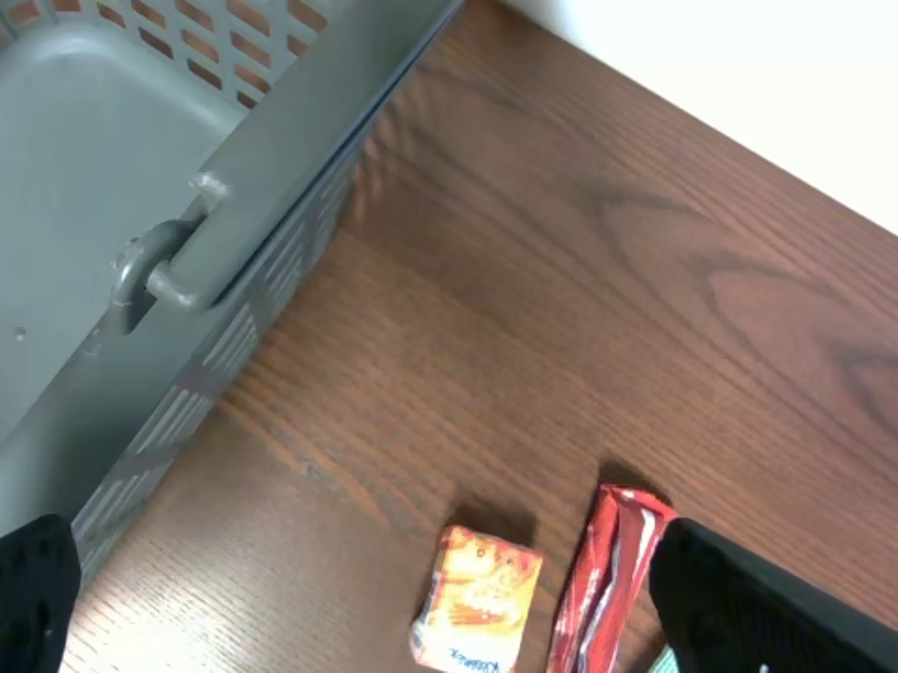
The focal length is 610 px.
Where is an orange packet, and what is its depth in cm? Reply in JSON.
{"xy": [470, 625], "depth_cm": 32.1}
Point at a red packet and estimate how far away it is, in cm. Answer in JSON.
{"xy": [631, 516], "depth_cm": 34.7}
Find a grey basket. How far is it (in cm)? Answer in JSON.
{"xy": [4, 352], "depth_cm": 32.0}
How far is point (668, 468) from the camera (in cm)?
37.6
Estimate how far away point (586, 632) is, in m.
0.334
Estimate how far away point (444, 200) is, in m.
0.402
